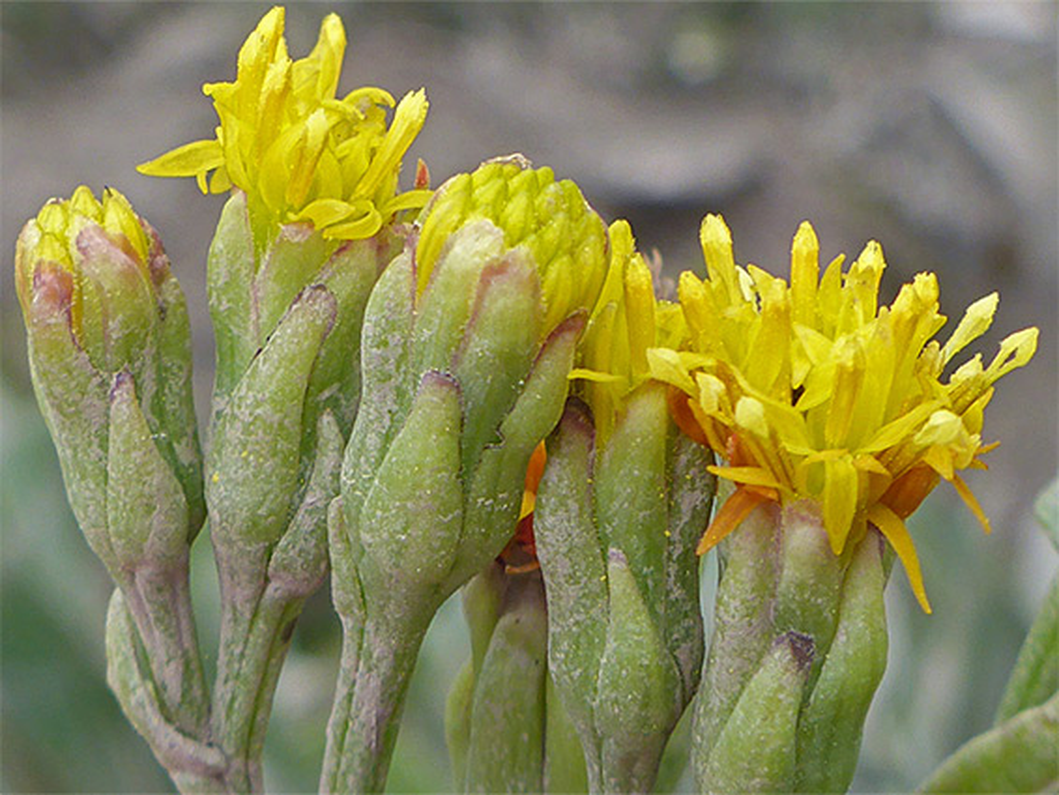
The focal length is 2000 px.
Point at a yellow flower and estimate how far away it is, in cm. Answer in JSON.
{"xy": [829, 388], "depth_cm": 4.6}
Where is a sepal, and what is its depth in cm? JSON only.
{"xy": [266, 431], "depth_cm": 5.1}
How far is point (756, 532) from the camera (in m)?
0.048
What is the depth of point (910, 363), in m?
0.047
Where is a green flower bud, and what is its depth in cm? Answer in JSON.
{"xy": [128, 446], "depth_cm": 5.2}
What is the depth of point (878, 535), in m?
0.047
